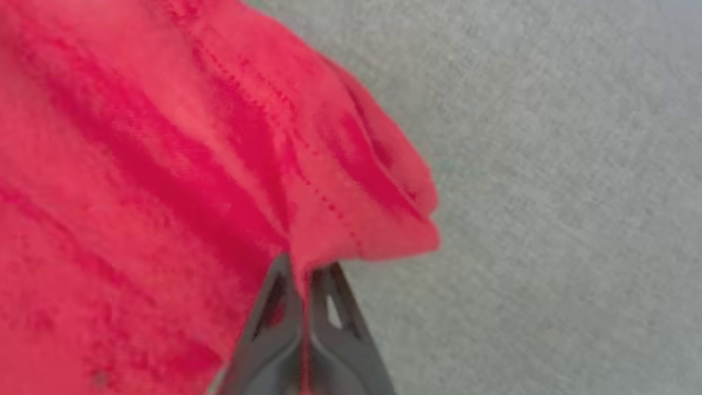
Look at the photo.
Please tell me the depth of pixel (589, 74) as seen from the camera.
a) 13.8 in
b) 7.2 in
b
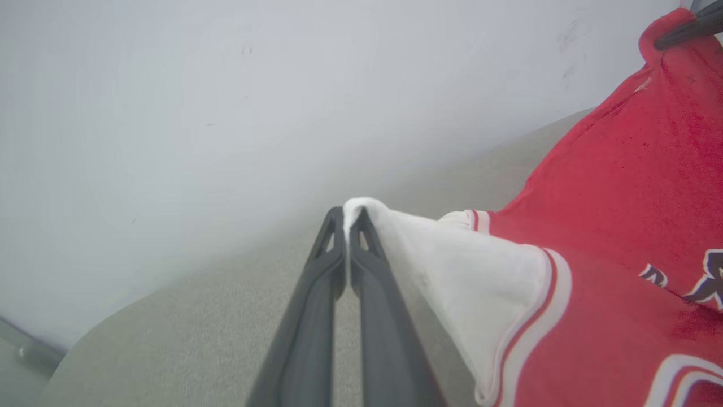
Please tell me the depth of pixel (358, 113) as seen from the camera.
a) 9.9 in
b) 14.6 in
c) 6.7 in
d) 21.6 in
d
